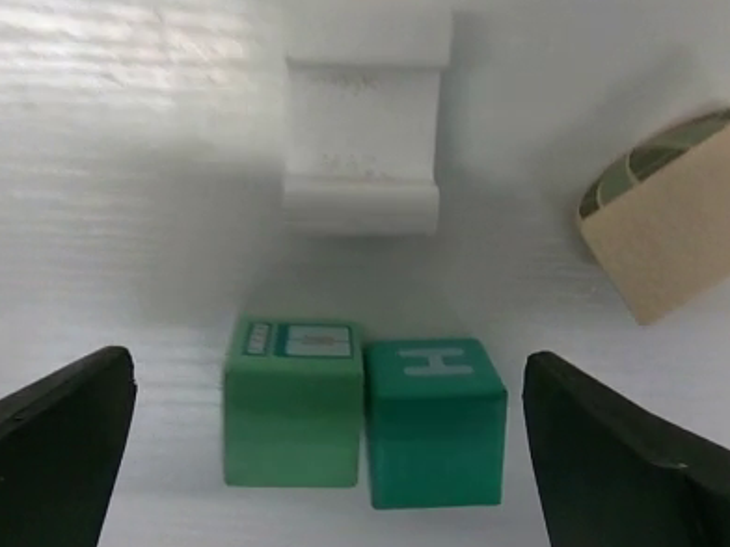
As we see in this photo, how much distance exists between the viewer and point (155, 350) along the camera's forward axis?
178 millimetres

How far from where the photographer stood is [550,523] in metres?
0.13

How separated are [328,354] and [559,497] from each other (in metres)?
0.06

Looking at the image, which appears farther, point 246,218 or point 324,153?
point 246,218

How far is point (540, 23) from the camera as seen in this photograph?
16.2 cm

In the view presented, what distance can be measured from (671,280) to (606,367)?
3.7cm

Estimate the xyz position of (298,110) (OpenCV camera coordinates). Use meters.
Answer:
(-0.013, -0.032, 0.144)

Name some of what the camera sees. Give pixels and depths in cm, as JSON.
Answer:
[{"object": "lighter green cube", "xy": [295, 402], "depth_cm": 15.2}, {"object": "tan block", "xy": [695, 213], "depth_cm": 15.4}, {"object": "white moulded clip", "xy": [369, 118], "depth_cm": 14.6}]

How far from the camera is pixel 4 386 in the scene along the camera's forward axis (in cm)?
17.8

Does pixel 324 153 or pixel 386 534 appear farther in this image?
pixel 386 534

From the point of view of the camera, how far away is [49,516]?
10.9 centimetres

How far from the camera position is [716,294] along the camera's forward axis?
0.18m

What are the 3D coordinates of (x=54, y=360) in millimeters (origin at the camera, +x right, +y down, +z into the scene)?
(-76, 21, 177)

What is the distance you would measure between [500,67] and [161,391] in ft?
0.37

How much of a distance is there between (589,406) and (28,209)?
5.06 inches

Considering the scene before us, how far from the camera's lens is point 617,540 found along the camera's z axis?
9.7 cm

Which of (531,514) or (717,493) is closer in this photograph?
(717,493)

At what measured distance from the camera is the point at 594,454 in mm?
106
